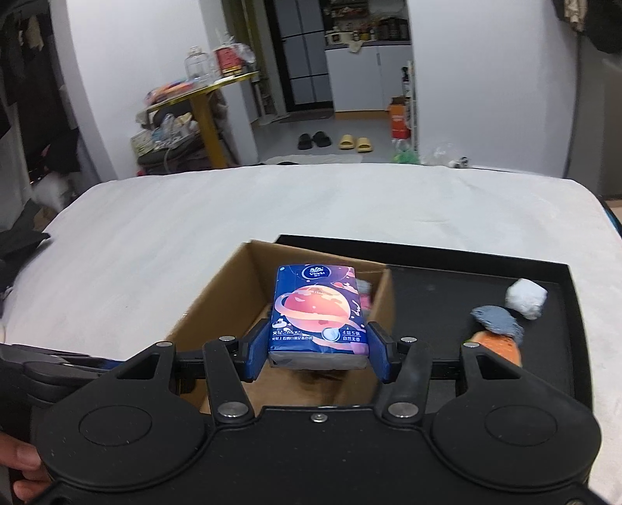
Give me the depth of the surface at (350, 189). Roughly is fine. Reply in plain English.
I'd estimate 526mm.
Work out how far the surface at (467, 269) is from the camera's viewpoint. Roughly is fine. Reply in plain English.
302mm.
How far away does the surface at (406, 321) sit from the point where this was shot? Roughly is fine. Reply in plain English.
The surface at (406, 321) sits about 278mm away.
